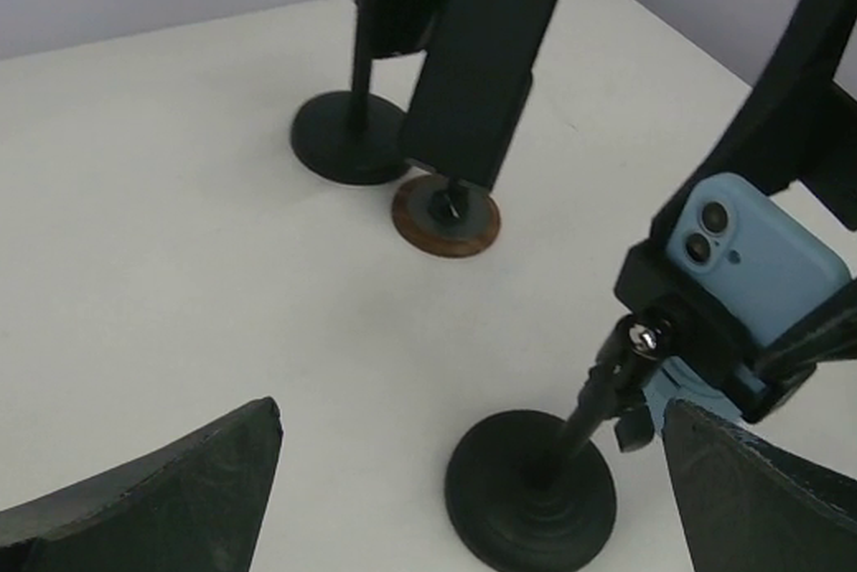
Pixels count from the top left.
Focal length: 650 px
Distance of the light blue phone at pixel (734,239) from the gripper fingertips?
A: 16 cm
B: 26 cm
A

Depth of the black phone at pixel (475,83) from the viewer?
A: 23 cm
B: 46 cm
B

